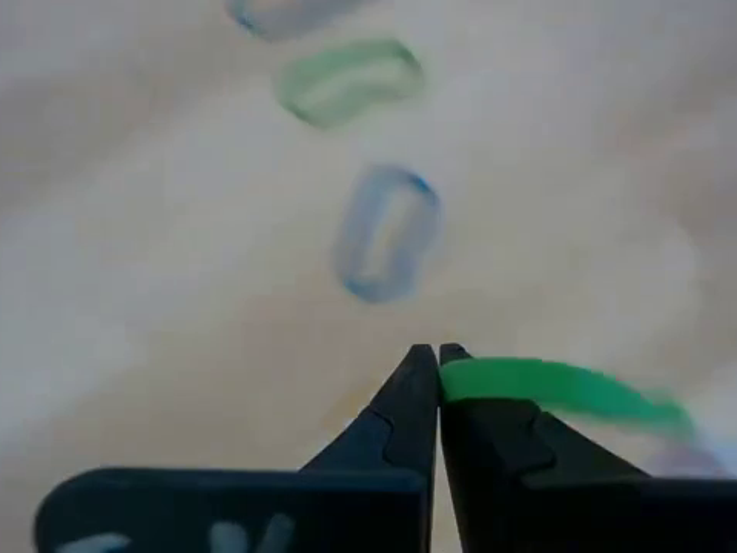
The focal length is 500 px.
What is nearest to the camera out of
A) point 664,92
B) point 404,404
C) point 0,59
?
point 404,404

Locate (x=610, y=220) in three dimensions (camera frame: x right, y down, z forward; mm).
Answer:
(137, -32, 280)

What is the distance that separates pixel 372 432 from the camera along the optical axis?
0.067 m

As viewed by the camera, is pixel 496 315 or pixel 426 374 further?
pixel 496 315

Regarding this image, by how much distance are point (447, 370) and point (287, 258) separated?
0.599 feet

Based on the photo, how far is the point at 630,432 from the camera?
284mm

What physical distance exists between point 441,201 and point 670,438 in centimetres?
19.4

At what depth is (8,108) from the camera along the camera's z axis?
0.249 metres

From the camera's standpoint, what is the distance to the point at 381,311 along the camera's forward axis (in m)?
0.269

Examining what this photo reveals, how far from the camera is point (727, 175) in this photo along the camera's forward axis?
0.940ft

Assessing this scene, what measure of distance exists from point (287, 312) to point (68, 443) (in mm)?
131

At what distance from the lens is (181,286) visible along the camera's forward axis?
25.8cm

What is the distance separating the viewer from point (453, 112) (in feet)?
0.886

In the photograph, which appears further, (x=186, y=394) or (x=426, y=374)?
(x=186, y=394)

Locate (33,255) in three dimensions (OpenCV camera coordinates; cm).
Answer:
(-16.9, -1.0, 25.1)

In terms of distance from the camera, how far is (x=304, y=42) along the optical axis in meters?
0.262

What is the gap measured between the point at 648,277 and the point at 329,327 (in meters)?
0.185
